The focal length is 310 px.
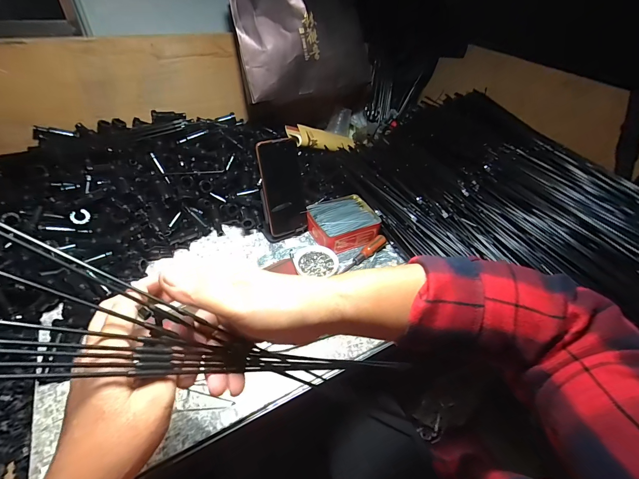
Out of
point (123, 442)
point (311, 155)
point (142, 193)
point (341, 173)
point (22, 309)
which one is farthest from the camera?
point (311, 155)

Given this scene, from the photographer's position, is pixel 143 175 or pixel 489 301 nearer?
pixel 489 301

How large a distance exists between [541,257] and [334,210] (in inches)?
14.00

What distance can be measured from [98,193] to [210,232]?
0.190m

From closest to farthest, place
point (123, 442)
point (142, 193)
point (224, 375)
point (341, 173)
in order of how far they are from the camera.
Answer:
1. point (123, 442)
2. point (224, 375)
3. point (142, 193)
4. point (341, 173)

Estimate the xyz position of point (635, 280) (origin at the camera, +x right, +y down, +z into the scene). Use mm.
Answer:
(425, 55, 415)

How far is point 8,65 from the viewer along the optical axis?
1.684ft

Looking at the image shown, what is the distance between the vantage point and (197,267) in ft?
1.775

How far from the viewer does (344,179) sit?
0.662m

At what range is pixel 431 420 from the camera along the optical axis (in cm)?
89.5

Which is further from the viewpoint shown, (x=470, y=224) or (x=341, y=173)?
(x=341, y=173)

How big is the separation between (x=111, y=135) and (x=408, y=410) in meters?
1.028

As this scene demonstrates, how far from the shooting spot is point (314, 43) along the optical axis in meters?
0.632

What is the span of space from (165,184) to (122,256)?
162mm

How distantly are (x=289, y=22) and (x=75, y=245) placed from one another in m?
0.561

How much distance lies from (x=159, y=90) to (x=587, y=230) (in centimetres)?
80.3

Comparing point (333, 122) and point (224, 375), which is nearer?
point (224, 375)

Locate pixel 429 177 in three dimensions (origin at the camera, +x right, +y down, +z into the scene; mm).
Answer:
(214, -122, 604)

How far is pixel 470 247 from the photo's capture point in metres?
0.518

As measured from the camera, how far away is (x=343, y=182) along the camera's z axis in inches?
26.17

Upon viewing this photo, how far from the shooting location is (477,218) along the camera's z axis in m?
0.538

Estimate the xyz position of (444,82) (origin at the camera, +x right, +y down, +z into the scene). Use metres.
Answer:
(0.334, -0.421, 0.829)

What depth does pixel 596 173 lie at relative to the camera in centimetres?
52.8
